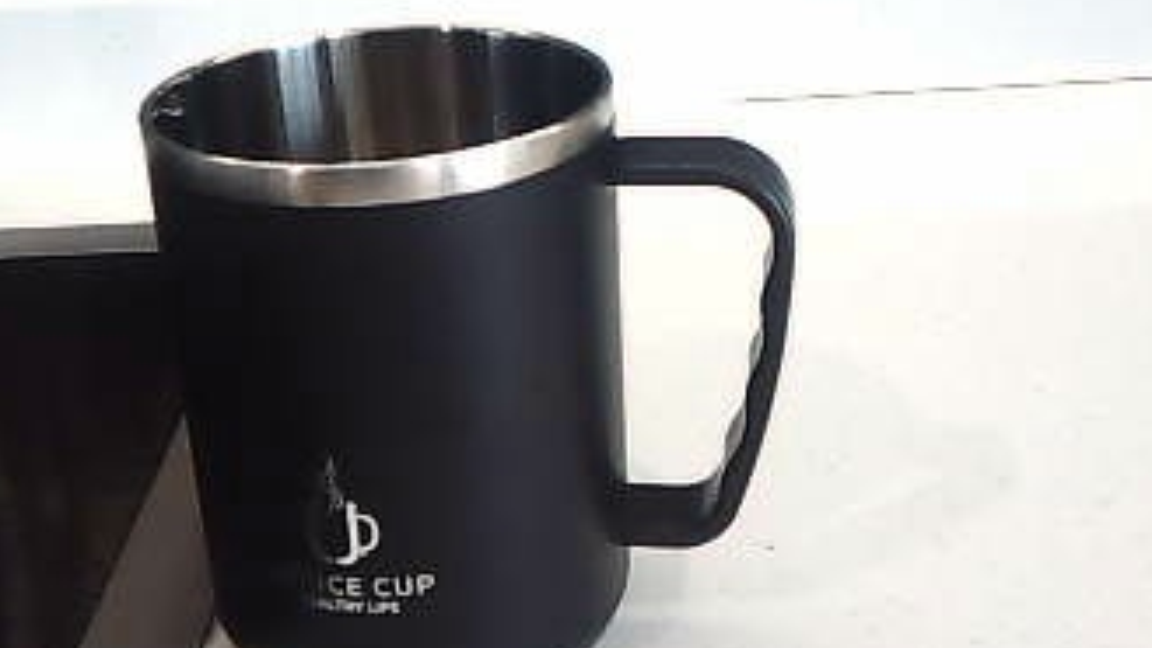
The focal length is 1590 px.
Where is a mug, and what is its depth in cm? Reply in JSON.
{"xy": [383, 201], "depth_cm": 24.5}
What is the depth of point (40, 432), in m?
0.51
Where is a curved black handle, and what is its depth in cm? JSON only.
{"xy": [670, 516], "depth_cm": 29.8}
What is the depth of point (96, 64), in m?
0.61
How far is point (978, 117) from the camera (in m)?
0.58
